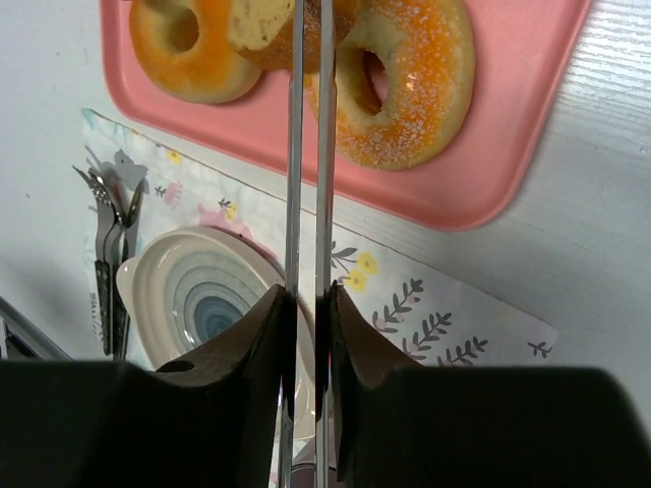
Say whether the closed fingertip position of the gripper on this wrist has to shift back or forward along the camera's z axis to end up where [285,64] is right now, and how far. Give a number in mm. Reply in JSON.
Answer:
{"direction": "forward", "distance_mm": 31}

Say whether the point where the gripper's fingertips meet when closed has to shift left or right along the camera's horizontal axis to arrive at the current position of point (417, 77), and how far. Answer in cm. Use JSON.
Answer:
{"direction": "right", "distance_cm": 4.5}

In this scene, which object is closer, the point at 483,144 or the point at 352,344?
the point at 352,344

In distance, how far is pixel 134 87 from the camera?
12.01 inches

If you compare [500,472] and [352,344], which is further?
[352,344]

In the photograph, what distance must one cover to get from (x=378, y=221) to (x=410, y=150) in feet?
0.20

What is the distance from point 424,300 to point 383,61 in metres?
0.13

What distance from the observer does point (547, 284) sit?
199mm

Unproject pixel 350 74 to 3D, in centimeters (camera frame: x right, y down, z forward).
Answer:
(1.2, -8.4, 18.9)

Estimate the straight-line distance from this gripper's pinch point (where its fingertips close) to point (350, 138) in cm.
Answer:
8.5

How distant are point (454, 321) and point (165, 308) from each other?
25.4 cm

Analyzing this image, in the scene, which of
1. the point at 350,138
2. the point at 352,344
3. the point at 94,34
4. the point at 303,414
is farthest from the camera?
the point at 94,34

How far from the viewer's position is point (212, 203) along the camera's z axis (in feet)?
0.98

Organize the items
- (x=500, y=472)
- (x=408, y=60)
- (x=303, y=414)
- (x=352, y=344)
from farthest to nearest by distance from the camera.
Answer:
(x=303, y=414) > (x=408, y=60) > (x=352, y=344) > (x=500, y=472)

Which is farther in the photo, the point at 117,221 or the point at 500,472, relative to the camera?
the point at 117,221

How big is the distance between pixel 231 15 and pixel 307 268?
154mm

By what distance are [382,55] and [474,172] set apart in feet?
0.24

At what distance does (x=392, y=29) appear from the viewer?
16.5 centimetres

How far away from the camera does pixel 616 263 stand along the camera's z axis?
0.18 meters

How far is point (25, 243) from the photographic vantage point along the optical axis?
0.50 meters

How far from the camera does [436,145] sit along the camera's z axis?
18.1 centimetres

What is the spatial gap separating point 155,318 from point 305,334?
167mm

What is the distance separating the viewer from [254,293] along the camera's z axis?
29.4 cm

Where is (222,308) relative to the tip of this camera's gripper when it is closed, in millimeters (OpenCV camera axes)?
(-76, 30, 169)

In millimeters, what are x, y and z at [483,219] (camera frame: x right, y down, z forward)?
(78, -15, 195)

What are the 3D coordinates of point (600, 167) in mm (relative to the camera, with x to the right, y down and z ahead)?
(121, -37, 174)

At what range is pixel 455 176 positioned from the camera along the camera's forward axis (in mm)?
203
